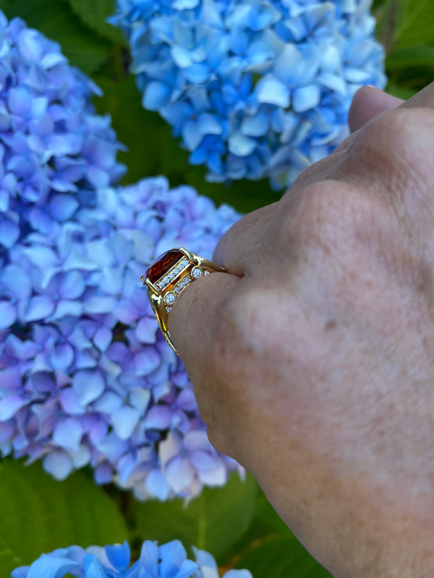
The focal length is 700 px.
Please determine how far apart the ring near (174, 281) and the orange citrine gemstone near (163, 264) are.
0.004 m or so.
Find the depth of the orange citrine gemstone near (163, 264).
The depth is 0.117 m.
